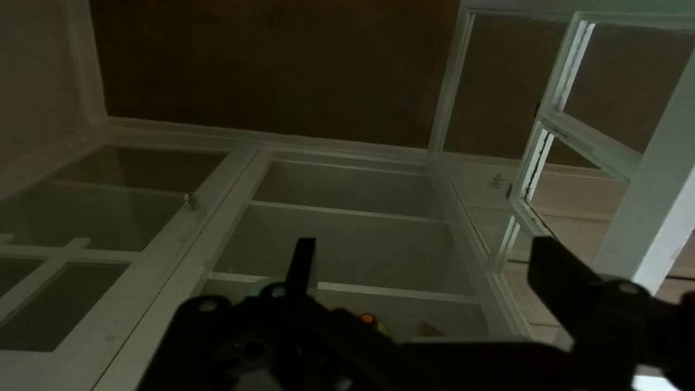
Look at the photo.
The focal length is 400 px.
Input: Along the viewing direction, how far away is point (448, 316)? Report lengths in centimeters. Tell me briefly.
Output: It's about 70.9 cm away.
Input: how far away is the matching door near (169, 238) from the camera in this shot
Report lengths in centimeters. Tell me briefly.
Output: 70.6 cm from the camera.
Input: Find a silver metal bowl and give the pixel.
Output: I can't find the silver metal bowl in this picture.
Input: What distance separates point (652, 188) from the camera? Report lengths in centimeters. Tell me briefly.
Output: 32.2 cm from the camera.
